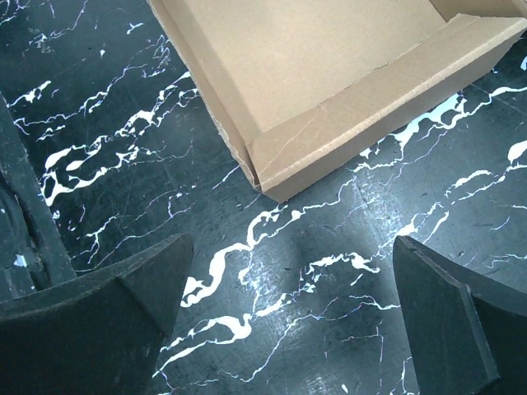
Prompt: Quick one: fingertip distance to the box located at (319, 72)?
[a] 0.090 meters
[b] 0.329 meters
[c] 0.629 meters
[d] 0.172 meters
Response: [d] 0.172 meters

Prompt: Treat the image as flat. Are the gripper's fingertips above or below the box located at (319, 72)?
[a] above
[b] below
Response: [b] below

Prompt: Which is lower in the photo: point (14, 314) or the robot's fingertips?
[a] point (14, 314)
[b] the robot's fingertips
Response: [a] point (14, 314)

